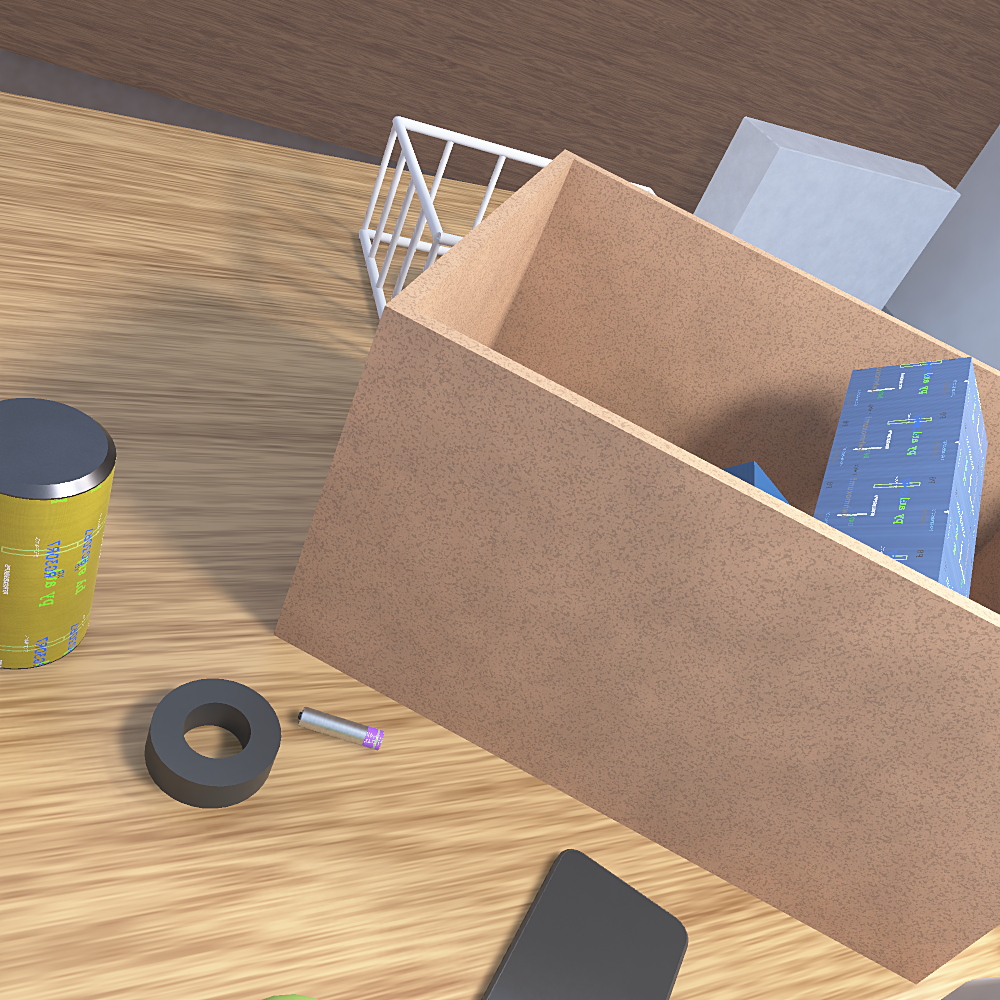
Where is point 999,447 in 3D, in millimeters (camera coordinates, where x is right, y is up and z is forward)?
(337, 35, 670)

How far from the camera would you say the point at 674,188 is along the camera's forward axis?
3.773 m

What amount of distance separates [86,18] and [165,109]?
32.8 centimetres

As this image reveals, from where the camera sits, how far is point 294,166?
1.017 meters

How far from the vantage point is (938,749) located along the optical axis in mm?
455

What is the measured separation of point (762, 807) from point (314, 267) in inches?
23.55

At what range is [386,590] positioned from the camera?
513mm

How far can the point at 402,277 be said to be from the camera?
0.810 m

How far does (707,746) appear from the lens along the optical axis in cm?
49.9

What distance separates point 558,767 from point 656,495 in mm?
186

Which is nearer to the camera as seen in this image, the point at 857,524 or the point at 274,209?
the point at 857,524

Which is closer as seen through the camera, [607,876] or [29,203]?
[607,876]

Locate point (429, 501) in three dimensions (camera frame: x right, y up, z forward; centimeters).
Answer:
(-3.4, -0.1, 47.4)

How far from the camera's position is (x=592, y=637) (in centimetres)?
48.6

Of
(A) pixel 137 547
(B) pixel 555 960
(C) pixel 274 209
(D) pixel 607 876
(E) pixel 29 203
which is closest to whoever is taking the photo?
(B) pixel 555 960

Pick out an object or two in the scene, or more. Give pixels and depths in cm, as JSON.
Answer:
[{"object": "battery", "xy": [340, 728], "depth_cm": 51.6}]

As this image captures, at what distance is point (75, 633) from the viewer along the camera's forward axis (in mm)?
491

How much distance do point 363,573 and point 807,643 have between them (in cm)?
22.0
